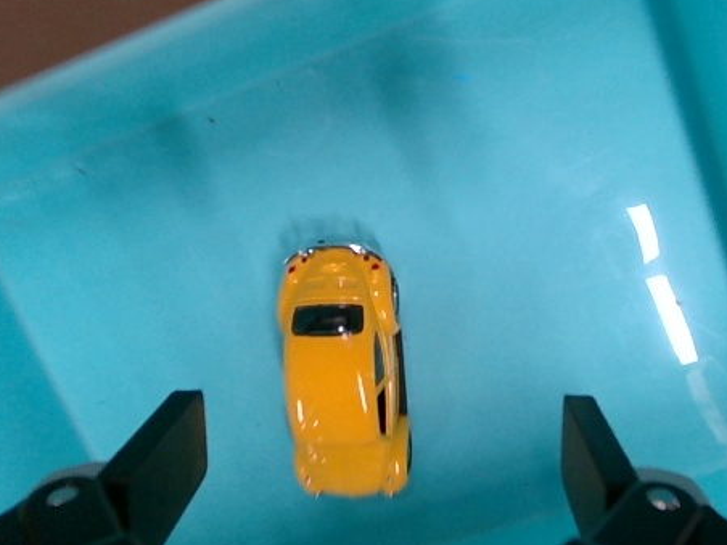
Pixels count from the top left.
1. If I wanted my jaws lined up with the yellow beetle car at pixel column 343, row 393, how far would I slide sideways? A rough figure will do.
left: 0.02 m
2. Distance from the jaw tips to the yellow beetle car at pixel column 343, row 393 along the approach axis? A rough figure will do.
roughly 0.06 m
